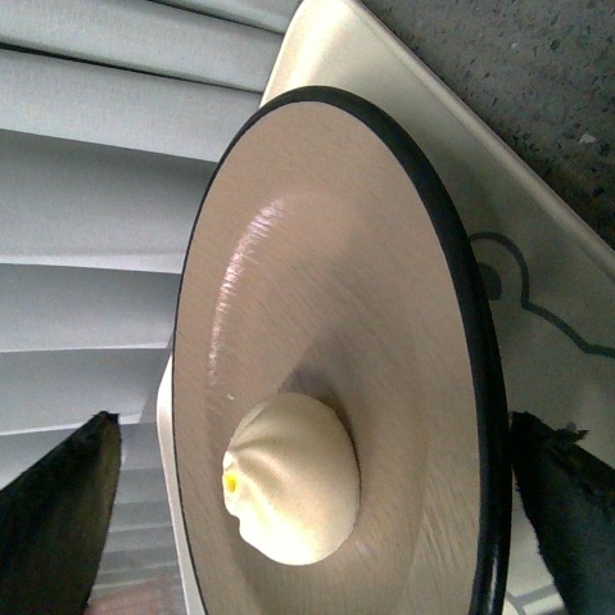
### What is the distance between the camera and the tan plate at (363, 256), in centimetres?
16.5 centimetres.

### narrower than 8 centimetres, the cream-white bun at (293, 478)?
yes

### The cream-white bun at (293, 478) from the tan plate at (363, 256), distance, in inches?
Close to 2.9 inches.

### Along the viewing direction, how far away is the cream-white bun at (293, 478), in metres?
It's roughly 0.161 metres from the lens.

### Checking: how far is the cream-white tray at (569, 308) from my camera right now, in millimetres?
Around 126 millimetres.

